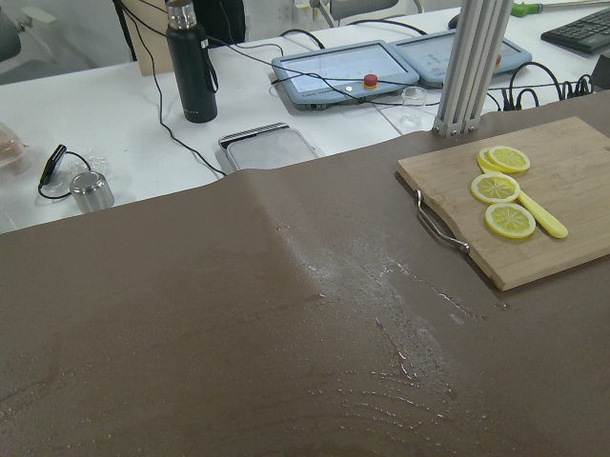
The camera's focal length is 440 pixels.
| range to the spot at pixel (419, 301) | 19 inches |
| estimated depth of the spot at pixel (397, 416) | 16 inches |
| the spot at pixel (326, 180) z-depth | 25 inches |
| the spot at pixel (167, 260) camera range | 21 inches |
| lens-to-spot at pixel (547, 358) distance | 17 inches |
